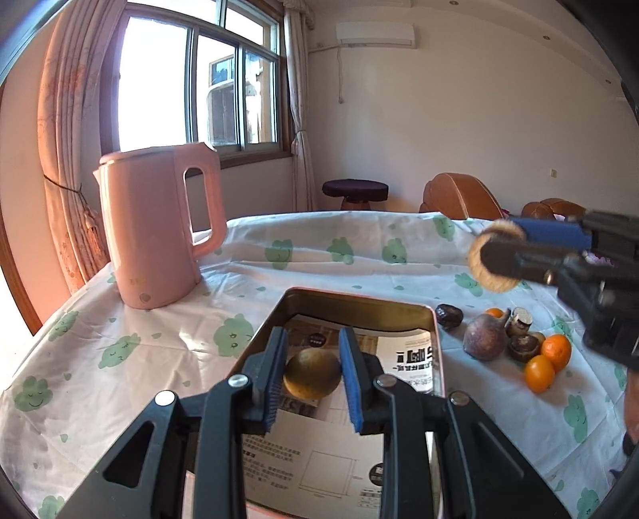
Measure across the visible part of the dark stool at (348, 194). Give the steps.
Actual size: about 55.3 cm
Opposite edges: (324, 194), (388, 194)
Size in the image = 388 - 324 = 64 px
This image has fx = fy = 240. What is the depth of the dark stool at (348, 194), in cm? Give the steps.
Depth = focal length * actual size / size in the image = 240 * 55.3 / 64 = 207.4 cm
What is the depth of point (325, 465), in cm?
13.0
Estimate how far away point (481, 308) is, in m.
0.27
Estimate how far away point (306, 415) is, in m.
0.17
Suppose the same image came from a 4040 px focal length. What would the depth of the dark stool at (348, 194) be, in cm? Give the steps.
Depth = focal length * actual size / size in the image = 4040 * 55.3 / 64 = 3490.8 cm
